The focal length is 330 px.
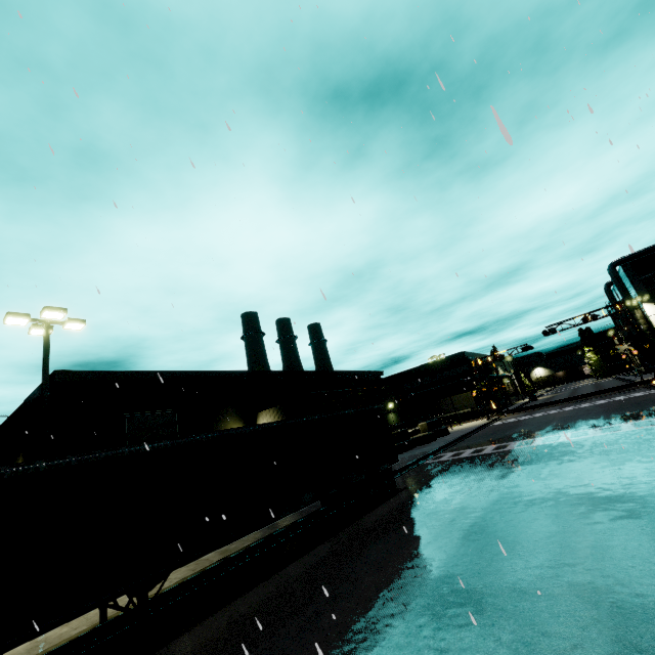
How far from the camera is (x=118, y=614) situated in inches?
321

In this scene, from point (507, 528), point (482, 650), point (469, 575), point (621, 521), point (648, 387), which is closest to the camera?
point (482, 650)

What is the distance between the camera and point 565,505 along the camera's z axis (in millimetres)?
8727

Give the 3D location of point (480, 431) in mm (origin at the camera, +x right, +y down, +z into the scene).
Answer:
(15490, 10517, 33156)

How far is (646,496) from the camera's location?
797cm

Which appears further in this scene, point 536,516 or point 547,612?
point 536,516

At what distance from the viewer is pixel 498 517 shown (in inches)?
356

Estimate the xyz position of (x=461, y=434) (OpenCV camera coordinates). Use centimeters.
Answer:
(1310, 1049, 3212)

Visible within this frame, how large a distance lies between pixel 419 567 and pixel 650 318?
53.2m

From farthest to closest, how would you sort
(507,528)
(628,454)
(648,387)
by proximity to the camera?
(648,387)
(628,454)
(507,528)

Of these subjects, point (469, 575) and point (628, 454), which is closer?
point (469, 575)

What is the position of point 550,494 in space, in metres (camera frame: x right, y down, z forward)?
(6.66, 5.01, 9.80)

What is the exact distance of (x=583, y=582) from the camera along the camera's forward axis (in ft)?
17.5

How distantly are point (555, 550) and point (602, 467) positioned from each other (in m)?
6.70

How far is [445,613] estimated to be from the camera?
5441 millimetres

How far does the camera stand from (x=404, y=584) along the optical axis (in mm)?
6699

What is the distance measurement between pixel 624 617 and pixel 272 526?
1186 centimetres

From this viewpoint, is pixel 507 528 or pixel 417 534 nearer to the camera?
pixel 507 528

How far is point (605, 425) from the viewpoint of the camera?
19.0 meters

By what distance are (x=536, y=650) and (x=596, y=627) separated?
891 mm

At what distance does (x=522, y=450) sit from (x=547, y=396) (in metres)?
64.6

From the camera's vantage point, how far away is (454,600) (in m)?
5.74

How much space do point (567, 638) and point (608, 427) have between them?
18.6 m
